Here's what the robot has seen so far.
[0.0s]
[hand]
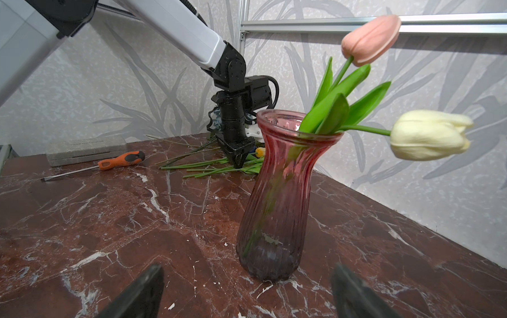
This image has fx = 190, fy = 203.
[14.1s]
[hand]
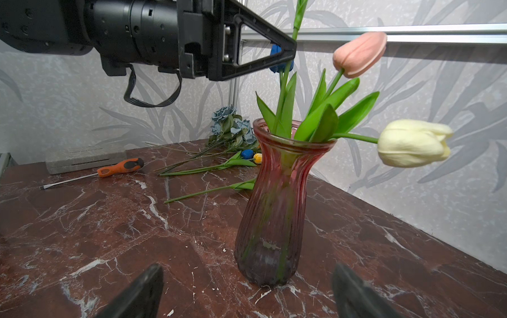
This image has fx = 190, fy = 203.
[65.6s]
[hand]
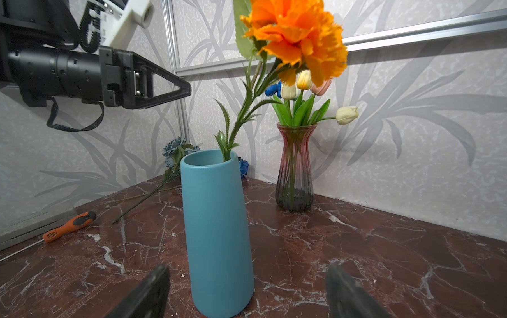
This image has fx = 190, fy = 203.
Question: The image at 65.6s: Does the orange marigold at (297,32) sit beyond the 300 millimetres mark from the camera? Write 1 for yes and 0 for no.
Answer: 0

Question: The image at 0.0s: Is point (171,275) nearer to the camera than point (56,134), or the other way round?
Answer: point (171,275)

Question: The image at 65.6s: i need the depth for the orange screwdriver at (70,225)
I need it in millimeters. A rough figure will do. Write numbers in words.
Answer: four hundred forty-two millimetres

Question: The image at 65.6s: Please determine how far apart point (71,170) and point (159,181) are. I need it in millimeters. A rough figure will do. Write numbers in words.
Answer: two hundred seventy-four millimetres

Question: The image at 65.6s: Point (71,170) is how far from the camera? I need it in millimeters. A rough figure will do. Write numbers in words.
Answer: six hundred five millimetres

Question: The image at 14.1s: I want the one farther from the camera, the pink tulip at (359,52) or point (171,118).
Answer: point (171,118)

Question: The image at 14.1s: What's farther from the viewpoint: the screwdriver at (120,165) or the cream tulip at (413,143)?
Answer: the screwdriver

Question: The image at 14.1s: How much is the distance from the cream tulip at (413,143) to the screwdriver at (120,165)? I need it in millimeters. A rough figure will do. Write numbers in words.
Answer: five hundred fifty-six millimetres

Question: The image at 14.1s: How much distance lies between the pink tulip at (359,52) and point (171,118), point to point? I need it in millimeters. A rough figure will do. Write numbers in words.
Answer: seven hundred thirteen millimetres

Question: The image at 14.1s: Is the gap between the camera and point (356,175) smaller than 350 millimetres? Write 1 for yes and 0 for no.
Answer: 0

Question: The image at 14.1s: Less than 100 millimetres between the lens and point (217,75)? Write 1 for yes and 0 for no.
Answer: 0

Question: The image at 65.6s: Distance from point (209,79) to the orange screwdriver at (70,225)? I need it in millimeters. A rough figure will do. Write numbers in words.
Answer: six hundred thirty-two millimetres

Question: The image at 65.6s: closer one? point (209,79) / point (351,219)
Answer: point (351,219)

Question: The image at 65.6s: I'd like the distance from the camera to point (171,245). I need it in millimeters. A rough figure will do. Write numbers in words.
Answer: four hundred three millimetres

